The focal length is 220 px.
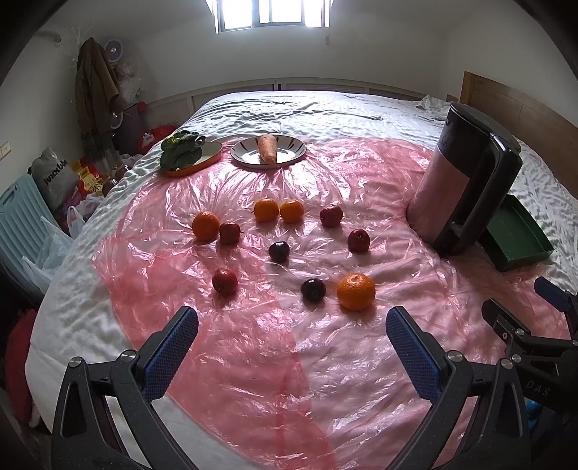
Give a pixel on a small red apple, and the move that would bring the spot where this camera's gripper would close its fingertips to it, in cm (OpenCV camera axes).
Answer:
(229, 232), offset (-8.9, -5.1, 19.0)

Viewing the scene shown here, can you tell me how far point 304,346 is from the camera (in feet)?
0.671

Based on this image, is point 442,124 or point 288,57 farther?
point 288,57

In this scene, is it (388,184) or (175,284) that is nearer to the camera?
(175,284)

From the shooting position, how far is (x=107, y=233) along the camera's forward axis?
1.096 ft

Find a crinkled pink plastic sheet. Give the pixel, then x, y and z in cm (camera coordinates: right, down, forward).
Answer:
(253, 344), at (-3.7, 10.2, 20.7)

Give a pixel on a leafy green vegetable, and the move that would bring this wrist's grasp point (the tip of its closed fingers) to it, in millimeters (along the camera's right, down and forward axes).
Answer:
(182, 149), offset (-269, -271, 345)

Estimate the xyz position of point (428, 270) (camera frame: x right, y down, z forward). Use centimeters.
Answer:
(20.0, 3.8, 27.4)

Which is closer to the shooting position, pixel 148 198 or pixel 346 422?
pixel 346 422

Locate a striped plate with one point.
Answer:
(290, 153)

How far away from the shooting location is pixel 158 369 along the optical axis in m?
0.065

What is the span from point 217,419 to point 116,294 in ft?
0.760

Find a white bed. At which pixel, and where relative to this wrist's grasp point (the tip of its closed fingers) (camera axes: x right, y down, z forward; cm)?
(325, 109), offset (16.2, -64.8, 73.9)

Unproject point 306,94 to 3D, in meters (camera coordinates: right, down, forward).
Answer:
(0.095, -0.891, 1.109)

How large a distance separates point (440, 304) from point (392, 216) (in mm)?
186

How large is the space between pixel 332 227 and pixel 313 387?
0.768 feet

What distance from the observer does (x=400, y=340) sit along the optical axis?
90 mm

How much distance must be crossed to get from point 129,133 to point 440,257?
2275mm

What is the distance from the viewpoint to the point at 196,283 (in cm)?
26.7

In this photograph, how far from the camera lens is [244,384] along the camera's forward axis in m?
0.176

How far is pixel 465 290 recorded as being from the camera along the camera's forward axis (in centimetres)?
24.0

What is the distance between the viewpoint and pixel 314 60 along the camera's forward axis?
4.703 ft

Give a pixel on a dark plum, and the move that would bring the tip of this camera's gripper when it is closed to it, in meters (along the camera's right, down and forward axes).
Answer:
[313, 289], offset (0.027, 0.018, 0.117)
